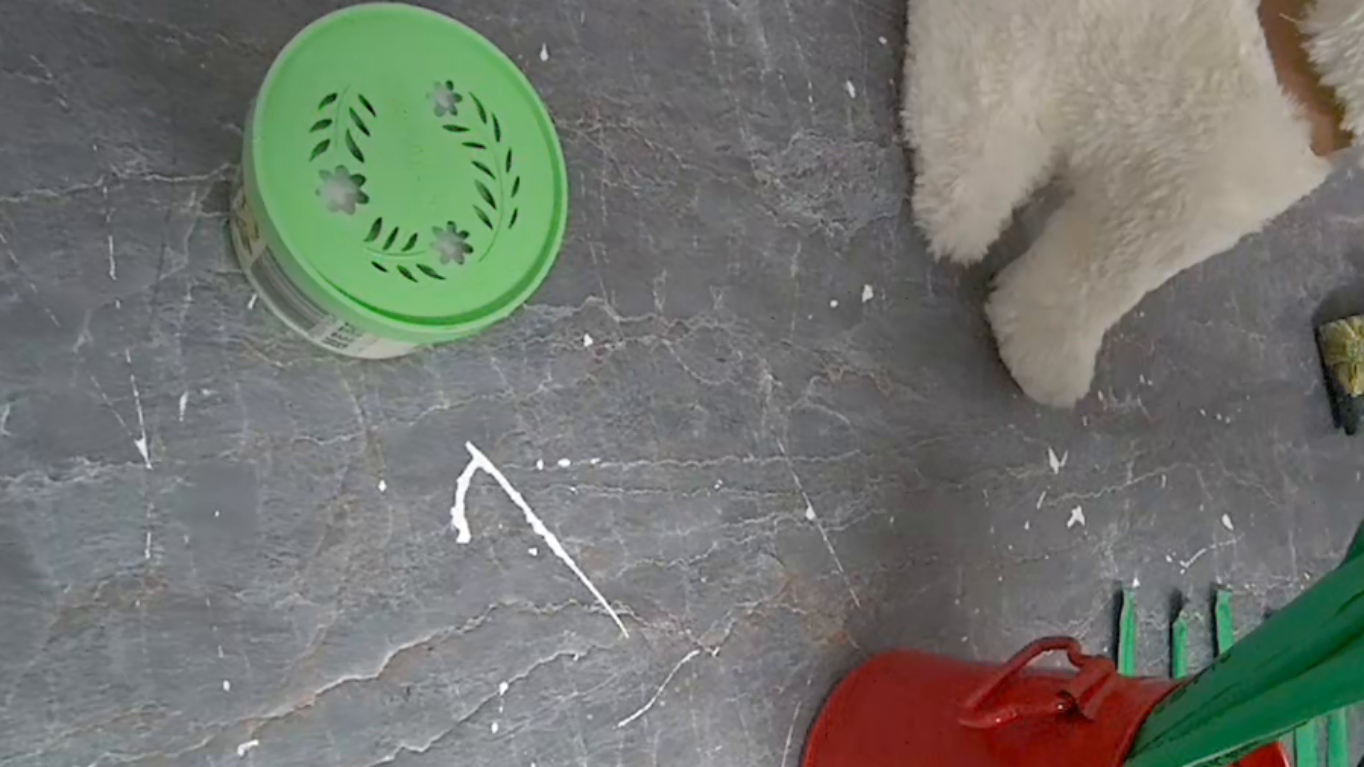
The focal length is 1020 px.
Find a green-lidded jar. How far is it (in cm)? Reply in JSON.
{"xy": [401, 204], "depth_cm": 21.6}
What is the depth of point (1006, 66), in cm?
33.1
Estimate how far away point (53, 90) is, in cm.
22.4
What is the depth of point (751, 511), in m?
0.32
